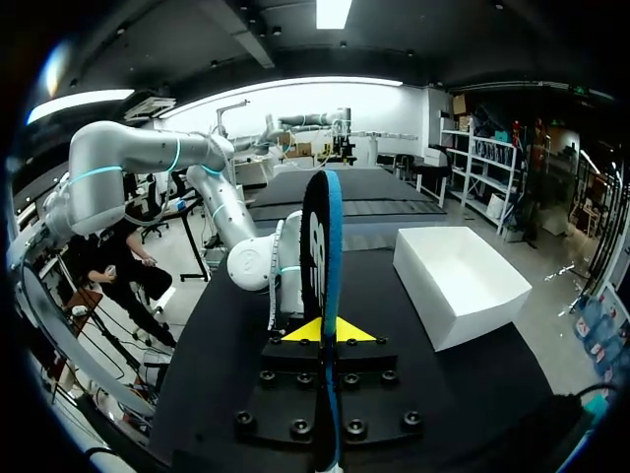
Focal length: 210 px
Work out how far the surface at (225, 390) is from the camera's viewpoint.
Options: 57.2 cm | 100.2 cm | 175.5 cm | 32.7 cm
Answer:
32.7 cm
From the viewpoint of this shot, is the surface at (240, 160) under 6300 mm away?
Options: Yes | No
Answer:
Yes
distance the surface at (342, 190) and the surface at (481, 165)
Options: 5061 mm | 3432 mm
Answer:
3432 mm
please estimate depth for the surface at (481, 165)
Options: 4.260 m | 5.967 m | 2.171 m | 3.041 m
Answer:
3.041 m
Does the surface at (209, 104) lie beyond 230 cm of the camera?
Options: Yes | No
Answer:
Yes
